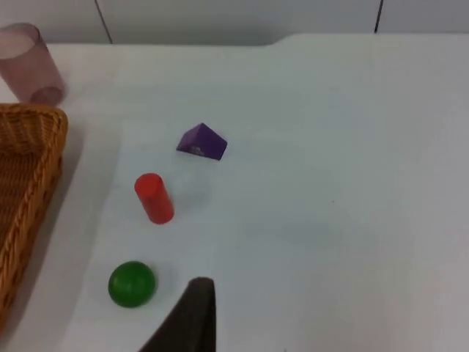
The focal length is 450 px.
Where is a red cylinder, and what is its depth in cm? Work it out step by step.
Pixel: (154, 199)
Endpoints: (142, 204), (167, 193)
Size in the image = √((167 − 142)² + (204 − 193)²) = 27 px
True size ≈ 2.7 cm
Distance = focal length × true size ÷ size in the image = 450 × 2.7 ÷ 27 = 45.0 cm
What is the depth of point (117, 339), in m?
0.429
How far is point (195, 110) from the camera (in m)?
0.590
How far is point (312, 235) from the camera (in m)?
0.472
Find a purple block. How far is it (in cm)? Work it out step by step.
Pixel: (201, 141)
Endpoints: (183, 135), (226, 145)
Size in the image = √((226 − 183)² + (145 − 135)²) = 44 px
True size ≈ 5.6 cm
Distance = focal length × true size ÷ size in the image = 450 × 5.6 ÷ 44 = 57.3 cm
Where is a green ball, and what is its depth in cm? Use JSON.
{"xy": [133, 283], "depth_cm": 42.2}
